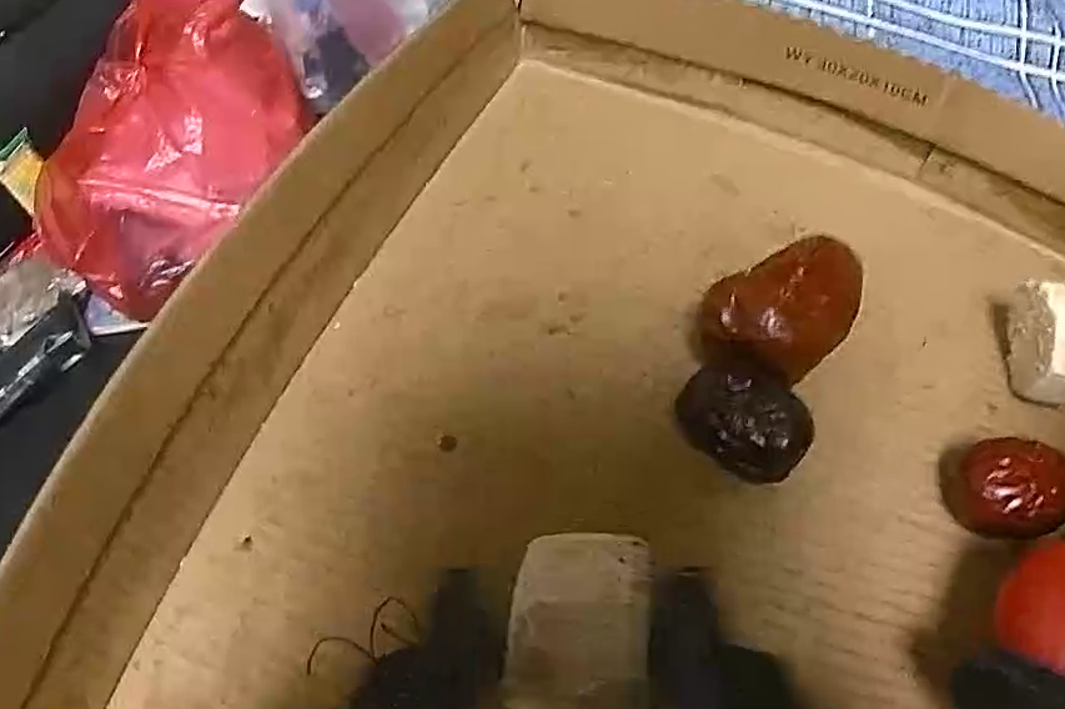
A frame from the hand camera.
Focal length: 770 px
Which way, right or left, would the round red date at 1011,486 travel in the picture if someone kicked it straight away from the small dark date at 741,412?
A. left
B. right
B.
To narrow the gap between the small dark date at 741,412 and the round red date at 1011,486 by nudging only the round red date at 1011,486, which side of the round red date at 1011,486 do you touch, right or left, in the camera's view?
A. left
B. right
B.
